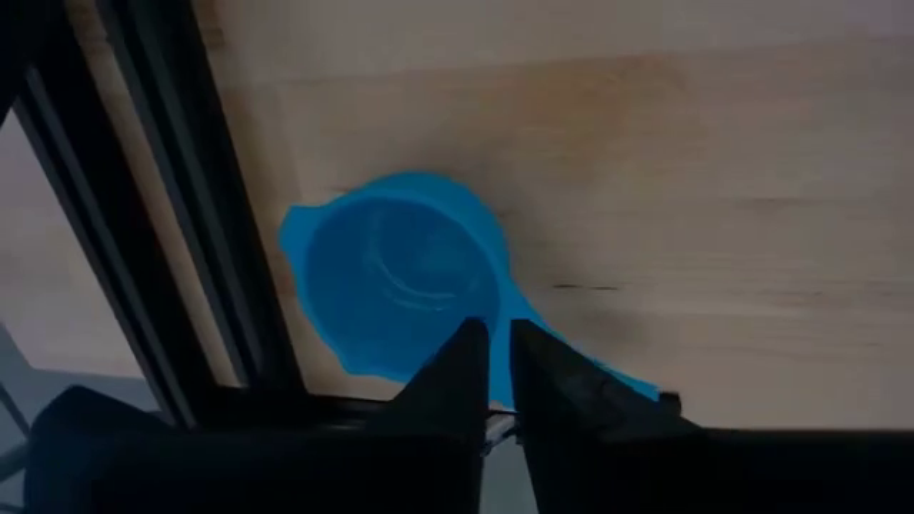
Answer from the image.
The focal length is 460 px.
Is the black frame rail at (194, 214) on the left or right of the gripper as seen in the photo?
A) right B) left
B)

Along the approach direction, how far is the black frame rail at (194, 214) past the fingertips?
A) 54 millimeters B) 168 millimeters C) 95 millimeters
C)

